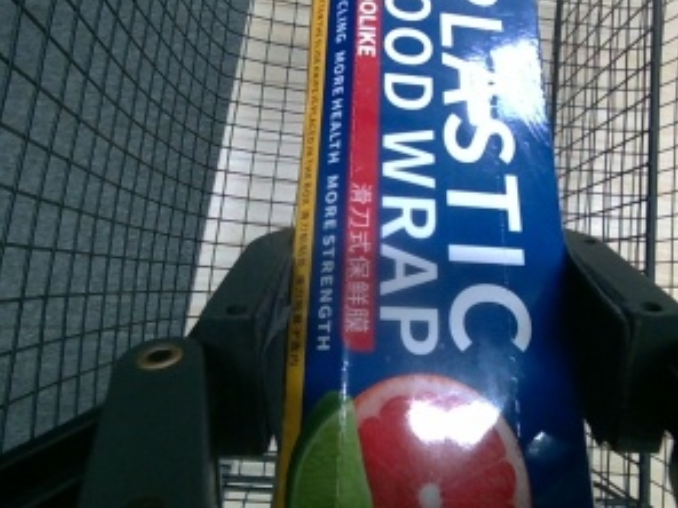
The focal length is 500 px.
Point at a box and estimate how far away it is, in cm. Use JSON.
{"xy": [436, 422], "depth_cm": 7.6}
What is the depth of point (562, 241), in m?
0.091
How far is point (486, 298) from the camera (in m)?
0.085
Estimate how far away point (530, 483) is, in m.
0.075
